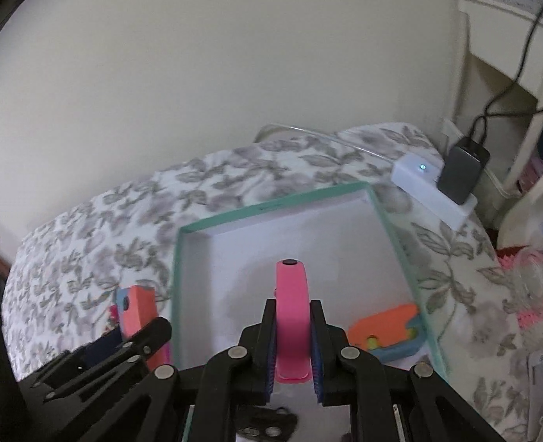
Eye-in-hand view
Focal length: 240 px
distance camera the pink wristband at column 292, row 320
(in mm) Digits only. 95
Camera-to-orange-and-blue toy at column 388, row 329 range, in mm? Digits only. 168
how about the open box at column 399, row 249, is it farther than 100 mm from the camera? yes
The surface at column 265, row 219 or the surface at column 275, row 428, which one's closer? surface at column 275, row 428
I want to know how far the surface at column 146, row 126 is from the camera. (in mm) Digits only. 389
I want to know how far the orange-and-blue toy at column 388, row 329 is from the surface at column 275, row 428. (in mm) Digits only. 122
